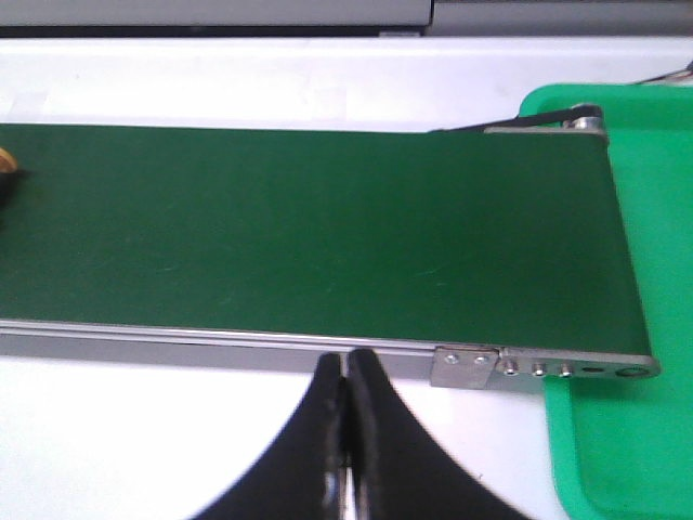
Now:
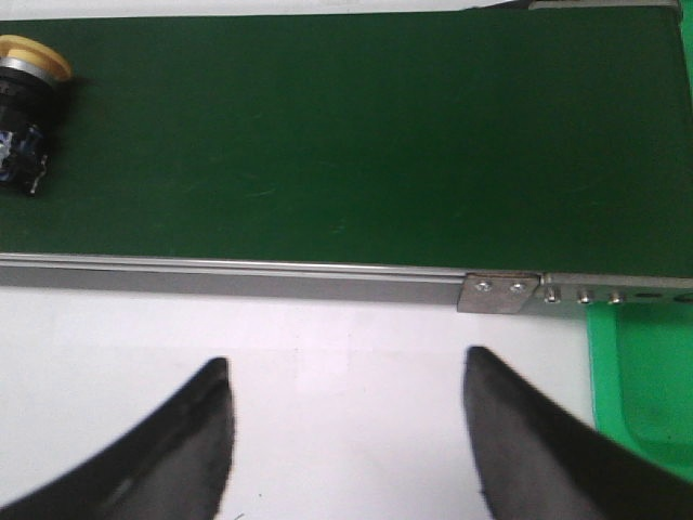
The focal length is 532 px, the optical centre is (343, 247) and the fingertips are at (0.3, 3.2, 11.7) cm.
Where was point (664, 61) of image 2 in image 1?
[595, 176]
